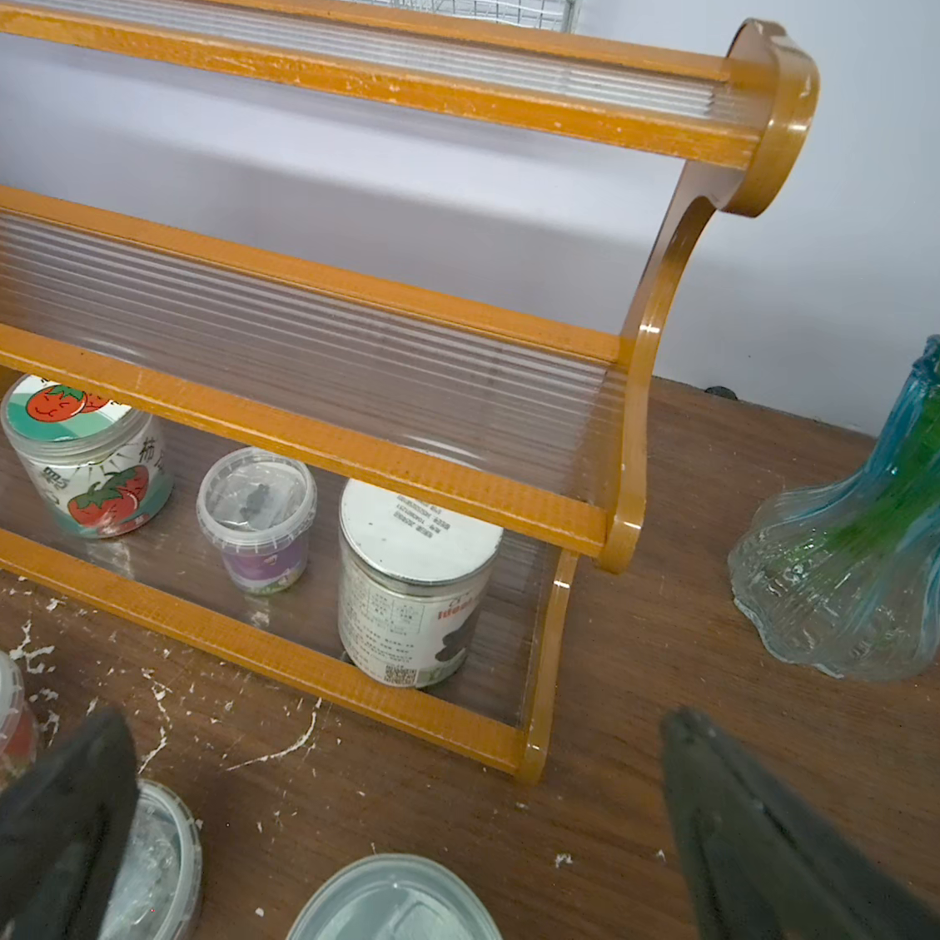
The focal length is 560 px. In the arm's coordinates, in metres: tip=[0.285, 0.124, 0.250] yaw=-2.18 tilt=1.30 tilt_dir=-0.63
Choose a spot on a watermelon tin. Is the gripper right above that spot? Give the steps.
Watermelon tin: pixel (389, 900)
Going straight down, the gripper lands at: (369, 904)
Gap right in the picture ≈ 0.007 m
Gap up in the picture ≈ 0.001 m
Picture right, in the arm's axes = (cos(yaw), sin(yaw)) = (cos(-2.18), sin(-2.18)) = (-0.572, -0.820)
Picture up, in the arm's axes = (-sin(yaw), cos(yaw)) = (0.820, -0.572)
Move = gap right * picture right + gap up * picture up = 0.007 * (-0.572, -0.820) + 0.001 * (0.820, -0.572) = (-0.003, -0.006) m
Goal = tip + move = (0.285, 0.124) + (-0.003, -0.006) = (0.282, 0.118) m
Distance to move = sqrt((-0.003)^2 + (-0.006)^2) = 0.007 m
Lined up (within 0.02 m)? 0.007 < 0.02, so yes
